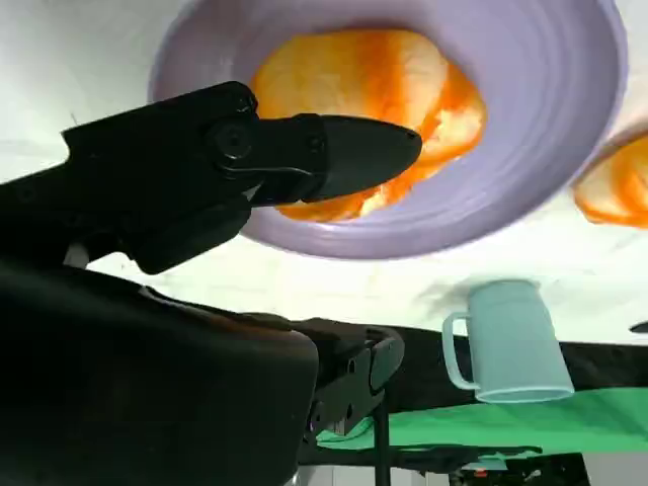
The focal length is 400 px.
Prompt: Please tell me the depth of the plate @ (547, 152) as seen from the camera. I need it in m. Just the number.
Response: 0.197

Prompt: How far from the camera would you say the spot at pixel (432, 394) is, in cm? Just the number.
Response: 70.8

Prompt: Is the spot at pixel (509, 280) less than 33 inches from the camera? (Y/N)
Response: Y

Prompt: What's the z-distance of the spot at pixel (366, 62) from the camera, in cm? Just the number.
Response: 15.1

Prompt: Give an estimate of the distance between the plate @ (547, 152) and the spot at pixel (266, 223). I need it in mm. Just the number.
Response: 160

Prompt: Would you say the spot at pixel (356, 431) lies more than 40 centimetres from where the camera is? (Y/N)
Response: Y

